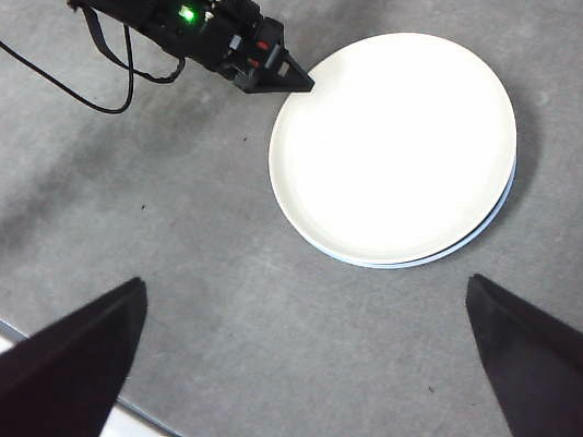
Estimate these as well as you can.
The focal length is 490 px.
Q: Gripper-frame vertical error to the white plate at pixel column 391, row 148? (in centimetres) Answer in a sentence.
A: Shift 6.4 centimetres down.
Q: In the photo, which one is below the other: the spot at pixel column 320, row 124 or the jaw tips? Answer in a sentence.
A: In the photo, the jaw tips are below the spot at pixel column 320, row 124.
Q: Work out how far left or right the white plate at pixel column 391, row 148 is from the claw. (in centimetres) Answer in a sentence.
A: I'd say 7.4 centimetres right.
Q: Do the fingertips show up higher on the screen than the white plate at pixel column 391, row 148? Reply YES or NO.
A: NO.
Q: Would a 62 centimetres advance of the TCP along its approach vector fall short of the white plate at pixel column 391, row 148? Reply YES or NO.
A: NO.
